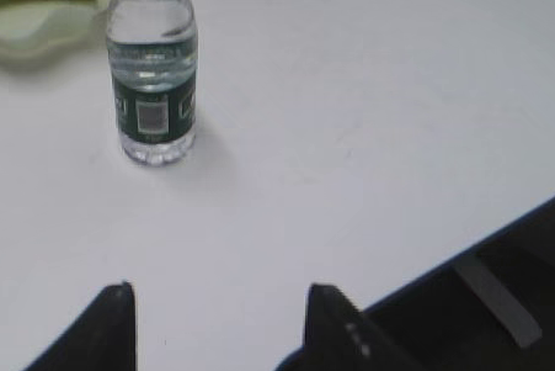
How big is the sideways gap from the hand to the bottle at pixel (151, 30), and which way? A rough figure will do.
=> left: 4 centimeters
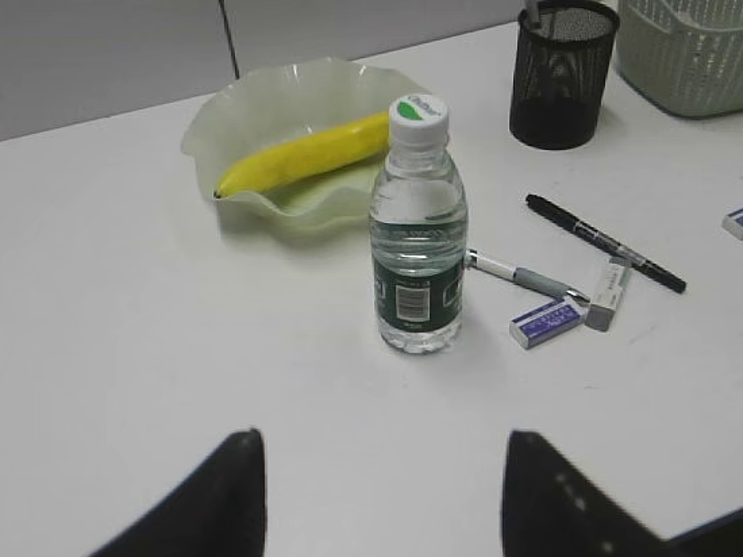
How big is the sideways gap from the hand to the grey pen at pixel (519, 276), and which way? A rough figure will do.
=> right: 10 centimeters
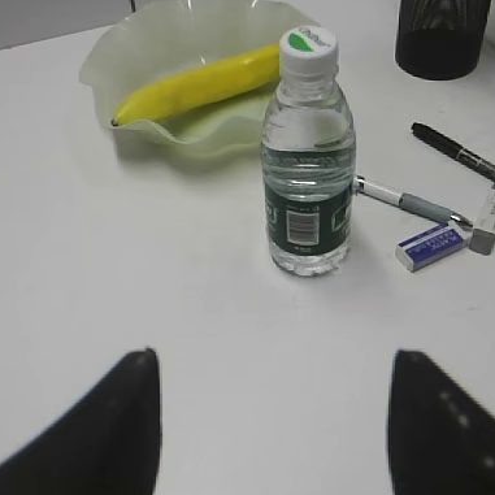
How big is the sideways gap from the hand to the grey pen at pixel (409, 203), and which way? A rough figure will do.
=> right: 11 centimeters
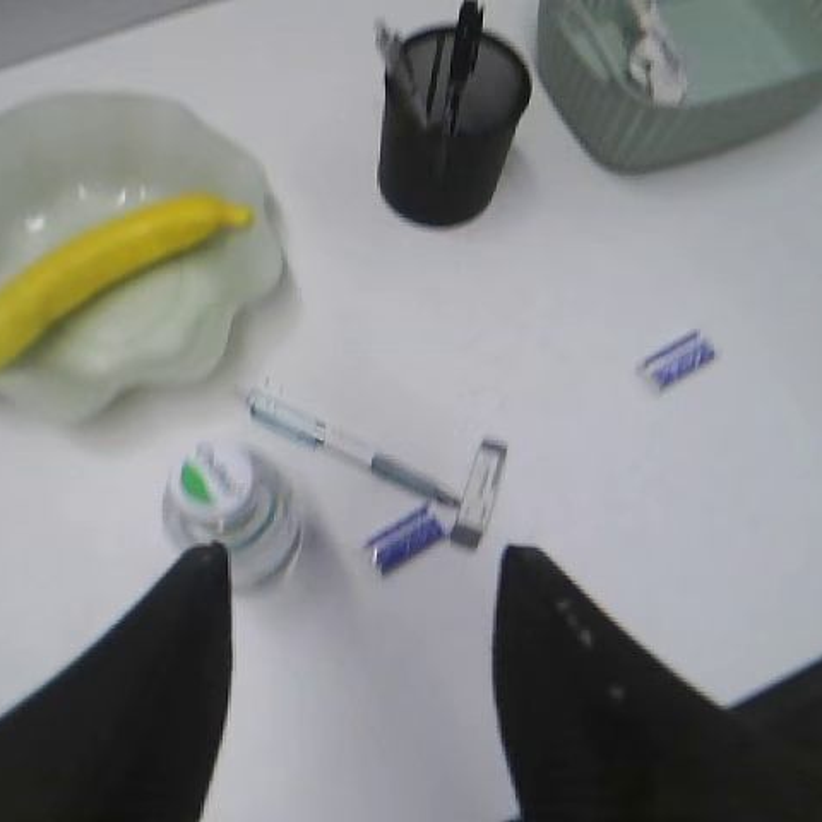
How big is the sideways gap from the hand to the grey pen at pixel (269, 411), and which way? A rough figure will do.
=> left: 5 centimeters
